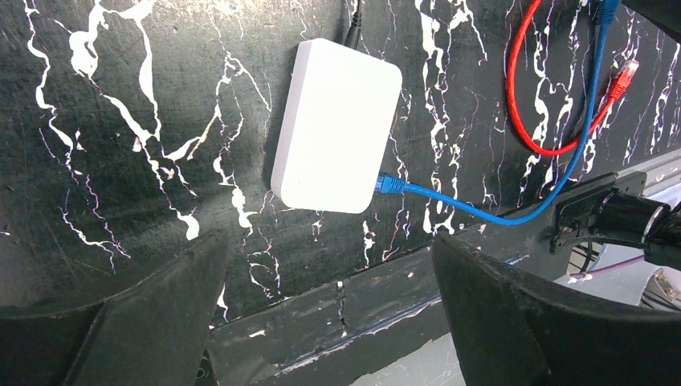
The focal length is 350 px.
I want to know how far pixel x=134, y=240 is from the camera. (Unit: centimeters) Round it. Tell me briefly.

From where the picture was taken, pixel x=134, y=240 is about 21cm away.

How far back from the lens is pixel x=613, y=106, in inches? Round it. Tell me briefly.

From the viewpoint of this photo, pixel x=613, y=106 is 16in away.

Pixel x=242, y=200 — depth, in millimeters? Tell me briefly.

In this image, the depth of pixel x=242, y=200 is roughly 229mm.

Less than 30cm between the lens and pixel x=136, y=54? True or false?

True.

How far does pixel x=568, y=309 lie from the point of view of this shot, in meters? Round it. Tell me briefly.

The camera sees pixel x=568, y=309 at a depth of 0.07m.

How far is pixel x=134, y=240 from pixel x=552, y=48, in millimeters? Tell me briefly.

Pixel x=134, y=240 and pixel x=552, y=48 are 387mm apart.

